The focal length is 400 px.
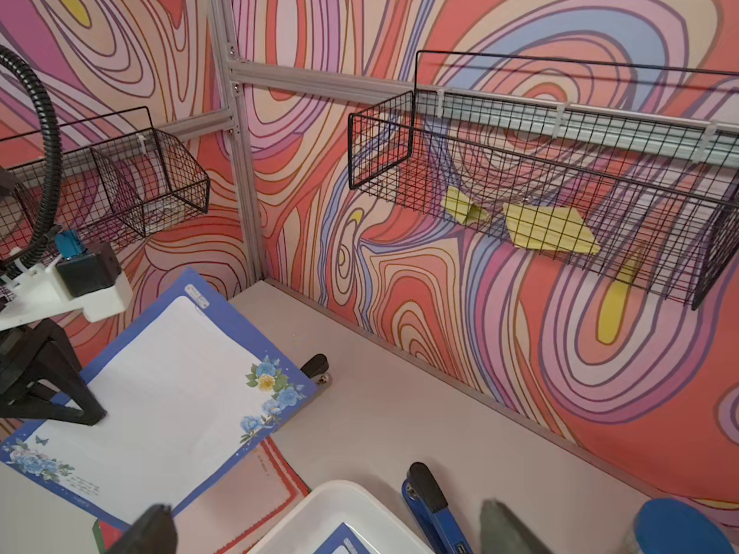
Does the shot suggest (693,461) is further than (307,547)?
Yes

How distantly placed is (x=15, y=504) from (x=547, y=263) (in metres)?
0.865

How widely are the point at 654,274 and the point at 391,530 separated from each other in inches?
17.54

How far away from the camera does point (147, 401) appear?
1.086 feet

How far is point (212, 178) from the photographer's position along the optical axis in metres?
0.854

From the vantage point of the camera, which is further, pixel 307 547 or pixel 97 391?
pixel 307 547

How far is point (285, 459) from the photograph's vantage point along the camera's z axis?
61.1cm

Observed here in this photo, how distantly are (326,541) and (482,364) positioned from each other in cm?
40.2

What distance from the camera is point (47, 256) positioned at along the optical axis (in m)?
0.263

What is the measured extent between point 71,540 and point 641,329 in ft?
2.730

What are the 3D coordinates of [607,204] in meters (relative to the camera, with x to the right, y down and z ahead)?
(0.290, -0.082, 0.527)

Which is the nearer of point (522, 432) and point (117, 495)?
point (117, 495)

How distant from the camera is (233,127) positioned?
2.760 feet

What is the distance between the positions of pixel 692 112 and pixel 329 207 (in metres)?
0.563

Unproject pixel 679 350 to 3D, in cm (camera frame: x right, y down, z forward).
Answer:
(40.1, 9.1, 55.8)

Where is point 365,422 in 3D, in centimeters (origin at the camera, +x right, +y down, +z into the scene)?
(-1.1, 23.7, 68.0)

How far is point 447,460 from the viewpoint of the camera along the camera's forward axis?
63.3 centimetres

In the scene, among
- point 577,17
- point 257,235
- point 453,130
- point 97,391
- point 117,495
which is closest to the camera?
point 97,391

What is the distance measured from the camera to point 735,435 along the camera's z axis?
1.830 feet

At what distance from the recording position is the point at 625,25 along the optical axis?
1.490ft

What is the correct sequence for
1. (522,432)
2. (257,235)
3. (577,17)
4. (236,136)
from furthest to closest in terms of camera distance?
(257,235) > (236,136) > (522,432) > (577,17)

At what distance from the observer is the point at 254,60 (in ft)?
2.497

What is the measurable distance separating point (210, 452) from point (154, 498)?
72mm
